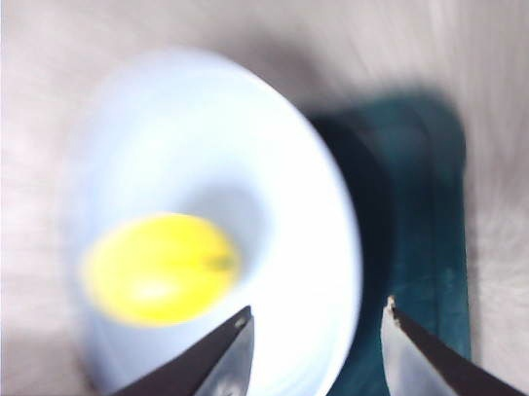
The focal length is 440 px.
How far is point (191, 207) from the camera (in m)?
0.252
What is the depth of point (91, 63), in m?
0.312
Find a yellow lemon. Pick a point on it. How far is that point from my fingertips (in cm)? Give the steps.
Where the fingertips would meet: pixel (323, 337), depth ≈ 12.3 cm
Yellow lemon: pixel (159, 270), depth ≈ 19.2 cm
Ahead = object depth − fingertip depth = 19.2 − 12.3 = 6.9 cm
Right of the fingertips ≈ -7.1 cm
Down from the fingertips ≈ -1.3 cm
Distance = √(ahead² + right² + down²) = √(6.9² + (-7.1)² + (-1.3)²) = 10.0 cm
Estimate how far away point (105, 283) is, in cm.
21.1
